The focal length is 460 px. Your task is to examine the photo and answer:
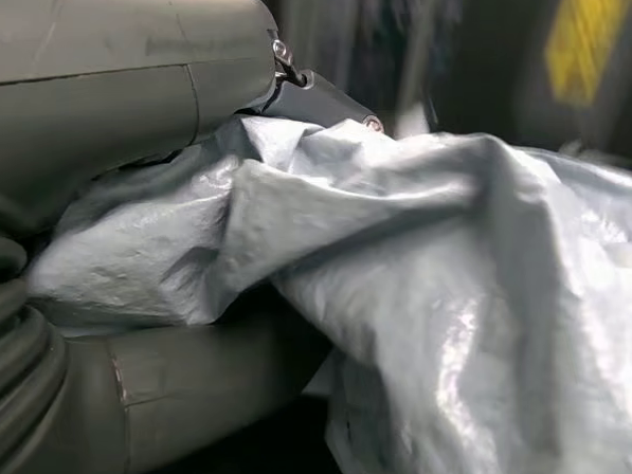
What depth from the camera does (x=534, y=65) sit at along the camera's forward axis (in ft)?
0.743

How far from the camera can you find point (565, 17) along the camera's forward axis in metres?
0.214

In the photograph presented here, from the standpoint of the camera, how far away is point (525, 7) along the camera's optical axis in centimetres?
21.7

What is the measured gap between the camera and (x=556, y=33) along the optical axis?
21.8 cm

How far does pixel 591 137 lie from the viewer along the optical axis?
23.3 cm

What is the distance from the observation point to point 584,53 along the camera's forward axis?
0.717 feet

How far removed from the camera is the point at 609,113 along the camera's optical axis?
0.744 feet

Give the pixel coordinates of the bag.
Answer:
[522,296]

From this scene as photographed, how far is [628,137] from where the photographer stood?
0.751 ft

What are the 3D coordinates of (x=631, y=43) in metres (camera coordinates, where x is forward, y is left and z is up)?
(0.212, -0.152, 0.093)
